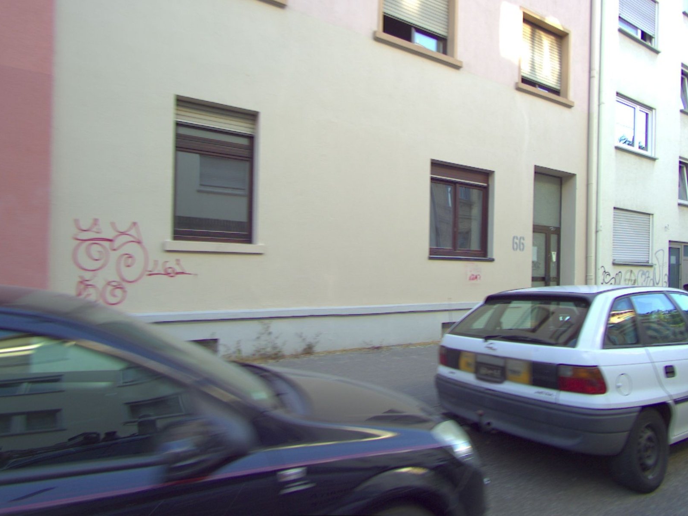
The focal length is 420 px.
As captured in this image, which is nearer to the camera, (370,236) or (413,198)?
(370,236)

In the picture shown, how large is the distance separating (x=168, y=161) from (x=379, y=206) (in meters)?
3.25

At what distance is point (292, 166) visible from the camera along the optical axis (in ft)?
20.0

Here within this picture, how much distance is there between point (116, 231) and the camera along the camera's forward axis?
4.97m

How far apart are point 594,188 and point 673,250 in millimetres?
4777

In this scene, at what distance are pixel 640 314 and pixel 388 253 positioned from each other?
3.82 meters

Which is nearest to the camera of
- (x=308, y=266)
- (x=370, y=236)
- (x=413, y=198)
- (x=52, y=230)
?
(x=52, y=230)

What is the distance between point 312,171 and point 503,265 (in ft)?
14.8

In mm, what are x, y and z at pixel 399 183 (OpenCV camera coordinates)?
(918, -1197, 7113)

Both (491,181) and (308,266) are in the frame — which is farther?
(491,181)

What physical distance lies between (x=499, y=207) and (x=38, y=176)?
24.6 feet

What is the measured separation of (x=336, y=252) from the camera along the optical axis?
652cm

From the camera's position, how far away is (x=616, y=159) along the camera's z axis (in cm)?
1076

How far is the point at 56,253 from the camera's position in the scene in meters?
4.67

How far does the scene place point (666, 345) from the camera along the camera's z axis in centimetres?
338

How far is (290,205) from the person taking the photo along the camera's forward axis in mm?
6116

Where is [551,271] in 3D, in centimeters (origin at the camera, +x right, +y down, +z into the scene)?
(484, 29, 999)

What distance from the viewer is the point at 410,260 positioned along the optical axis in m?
7.21

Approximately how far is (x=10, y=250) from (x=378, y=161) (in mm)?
4976

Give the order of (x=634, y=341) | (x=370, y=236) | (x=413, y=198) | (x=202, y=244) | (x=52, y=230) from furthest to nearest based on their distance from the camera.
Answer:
(x=413, y=198)
(x=370, y=236)
(x=202, y=244)
(x=52, y=230)
(x=634, y=341)

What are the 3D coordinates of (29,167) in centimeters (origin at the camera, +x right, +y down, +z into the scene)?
(-334, -92, 445)

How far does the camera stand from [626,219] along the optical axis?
36.7 ft

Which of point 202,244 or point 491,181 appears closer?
point 202,244
